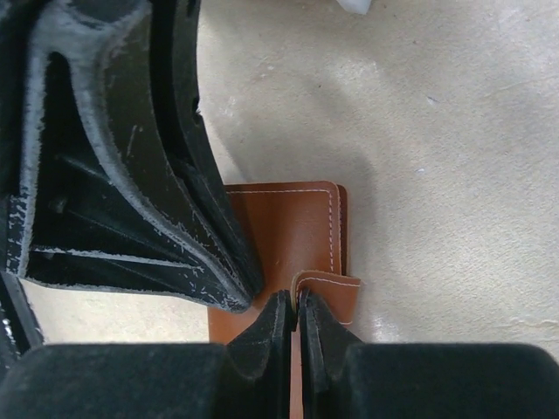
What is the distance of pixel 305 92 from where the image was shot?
178mm

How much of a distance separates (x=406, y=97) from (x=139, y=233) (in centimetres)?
11.7

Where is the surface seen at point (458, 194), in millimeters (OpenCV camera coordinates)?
(72, -6, 148)

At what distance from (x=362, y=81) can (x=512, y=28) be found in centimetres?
5.9

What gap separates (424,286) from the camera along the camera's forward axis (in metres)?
0.157

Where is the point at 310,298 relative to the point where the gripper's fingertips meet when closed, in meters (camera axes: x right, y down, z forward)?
(0.003, 0.001, -0.021)

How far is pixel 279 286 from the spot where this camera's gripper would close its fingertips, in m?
0.015

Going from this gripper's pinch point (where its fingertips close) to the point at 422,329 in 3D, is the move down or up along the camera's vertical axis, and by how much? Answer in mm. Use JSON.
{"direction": "down", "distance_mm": 23}

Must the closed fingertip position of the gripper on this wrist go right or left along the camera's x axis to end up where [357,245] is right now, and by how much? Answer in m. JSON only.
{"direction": "right", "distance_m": 0.028}

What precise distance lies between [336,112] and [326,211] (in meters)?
0.050

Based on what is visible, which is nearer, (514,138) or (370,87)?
(514,138)

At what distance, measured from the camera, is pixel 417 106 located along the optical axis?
0.506ft

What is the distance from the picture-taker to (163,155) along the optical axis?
0.102 metres

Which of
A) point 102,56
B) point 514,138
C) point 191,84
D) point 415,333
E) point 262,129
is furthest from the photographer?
point 262,129

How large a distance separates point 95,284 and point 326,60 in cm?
13.2

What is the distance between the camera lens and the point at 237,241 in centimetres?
14.1

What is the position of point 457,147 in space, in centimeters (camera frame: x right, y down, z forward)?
(7.1, -2.5, 14.8)

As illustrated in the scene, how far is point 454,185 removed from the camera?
14.9cm

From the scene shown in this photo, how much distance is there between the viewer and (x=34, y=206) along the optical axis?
9.4 cm

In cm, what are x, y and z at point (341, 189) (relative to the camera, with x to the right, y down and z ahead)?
(2.7, -0.9, 16.7)

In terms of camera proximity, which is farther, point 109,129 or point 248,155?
point 248,155

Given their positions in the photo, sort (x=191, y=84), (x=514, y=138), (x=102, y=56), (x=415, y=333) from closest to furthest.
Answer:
(x=102, y=56) < (x=191, y=84) < (x=514, y=138) < (x=415, y=333)

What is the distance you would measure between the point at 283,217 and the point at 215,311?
62mm

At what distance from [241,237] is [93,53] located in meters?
0.091

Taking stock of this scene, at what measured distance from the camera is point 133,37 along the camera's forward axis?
71mm

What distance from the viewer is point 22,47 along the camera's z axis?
0.064 m
